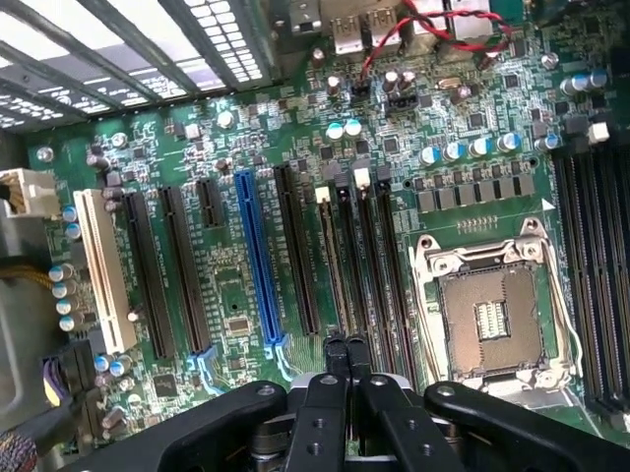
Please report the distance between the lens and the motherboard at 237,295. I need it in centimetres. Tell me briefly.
The motherboard at 237,295 has a depth from the camera of 21.1 centimeters.
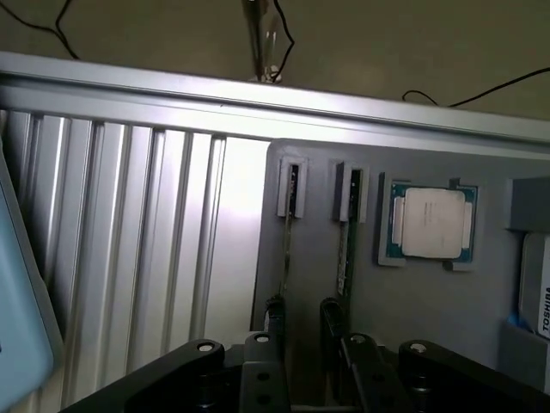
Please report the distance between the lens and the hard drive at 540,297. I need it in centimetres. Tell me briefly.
The hard drive at 540,297 has a depth from the camera of 19.6 centimeters.
